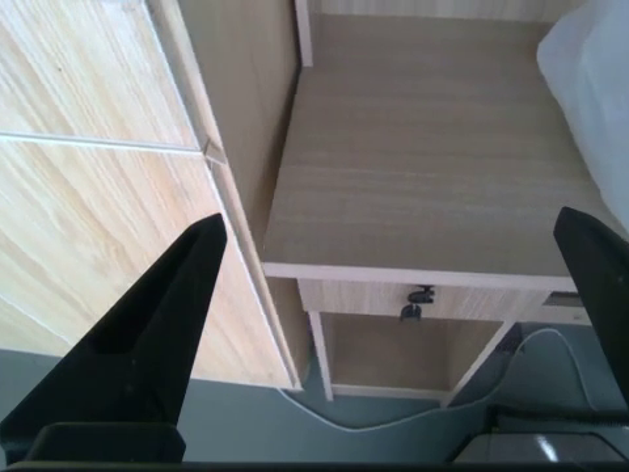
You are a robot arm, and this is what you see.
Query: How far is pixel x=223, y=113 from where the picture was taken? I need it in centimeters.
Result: Around 38.7 cm
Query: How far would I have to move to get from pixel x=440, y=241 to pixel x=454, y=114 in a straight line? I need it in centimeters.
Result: Around 20.9 cm
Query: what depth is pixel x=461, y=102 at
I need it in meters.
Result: Around 0.573 m
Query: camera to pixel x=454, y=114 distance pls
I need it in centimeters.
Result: Around 56.1 cm
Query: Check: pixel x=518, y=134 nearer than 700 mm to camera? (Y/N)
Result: Y
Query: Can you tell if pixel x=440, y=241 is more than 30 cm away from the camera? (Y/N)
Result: Y
